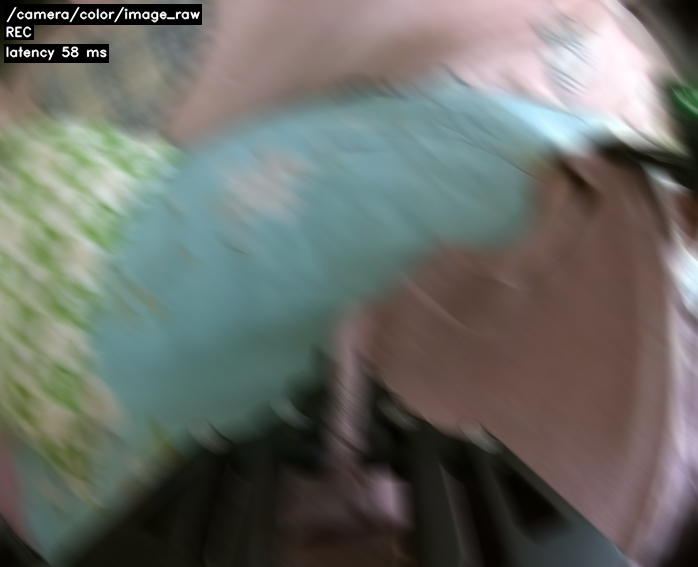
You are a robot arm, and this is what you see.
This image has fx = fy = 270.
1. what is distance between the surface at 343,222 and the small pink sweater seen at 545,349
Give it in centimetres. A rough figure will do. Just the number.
16
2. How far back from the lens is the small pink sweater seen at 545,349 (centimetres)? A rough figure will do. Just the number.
14
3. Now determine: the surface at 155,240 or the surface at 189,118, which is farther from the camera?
surface at 189,118
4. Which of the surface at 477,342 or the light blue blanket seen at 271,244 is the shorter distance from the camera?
surface at 477,342
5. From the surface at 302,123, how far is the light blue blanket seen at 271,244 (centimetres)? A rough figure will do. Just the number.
16
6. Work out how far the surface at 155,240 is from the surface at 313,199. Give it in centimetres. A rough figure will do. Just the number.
15
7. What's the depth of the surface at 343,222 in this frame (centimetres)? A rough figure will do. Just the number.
17
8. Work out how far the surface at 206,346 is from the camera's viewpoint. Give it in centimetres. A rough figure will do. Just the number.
15
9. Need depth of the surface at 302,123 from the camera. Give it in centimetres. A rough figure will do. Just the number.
24
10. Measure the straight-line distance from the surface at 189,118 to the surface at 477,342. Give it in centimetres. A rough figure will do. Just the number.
38
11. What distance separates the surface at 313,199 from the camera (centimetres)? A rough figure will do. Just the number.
18
